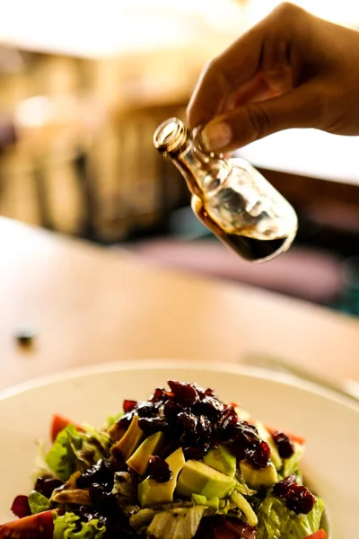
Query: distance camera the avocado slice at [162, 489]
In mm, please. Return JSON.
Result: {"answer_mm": 466}
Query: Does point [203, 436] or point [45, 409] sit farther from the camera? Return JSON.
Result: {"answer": "point [45, 409]"}
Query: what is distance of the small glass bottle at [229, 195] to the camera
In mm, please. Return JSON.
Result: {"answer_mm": 535}
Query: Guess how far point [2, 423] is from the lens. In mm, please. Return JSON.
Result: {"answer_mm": 541}
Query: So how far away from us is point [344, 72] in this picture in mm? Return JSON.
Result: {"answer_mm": 577}
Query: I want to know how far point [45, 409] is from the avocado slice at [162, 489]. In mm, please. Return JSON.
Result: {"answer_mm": 118}
